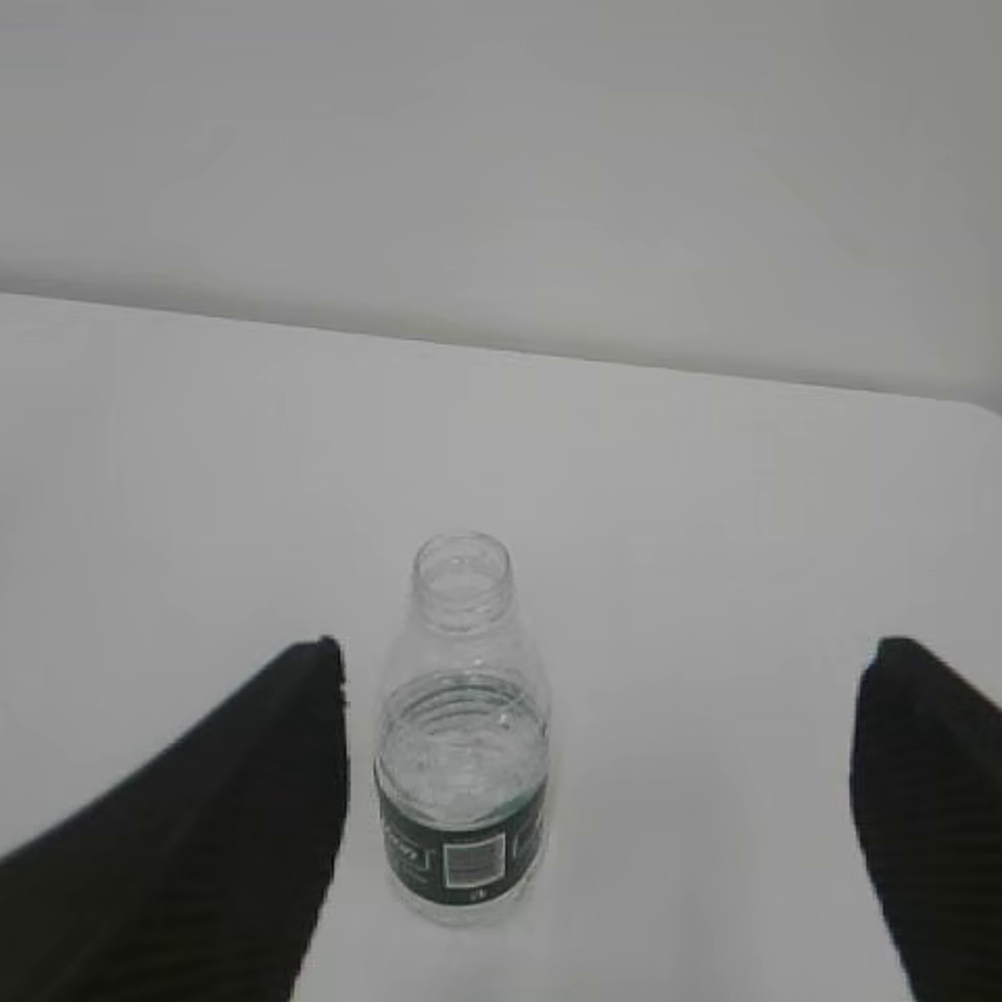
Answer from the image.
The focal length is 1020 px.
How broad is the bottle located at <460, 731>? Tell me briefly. A grasp on the bottle located at <460, 731> requires a jaw opening of about 5.4cm.
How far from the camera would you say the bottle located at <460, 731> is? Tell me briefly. Along the camera's viewing axis, the bottle located at <460, 731> is 32.0cm out.
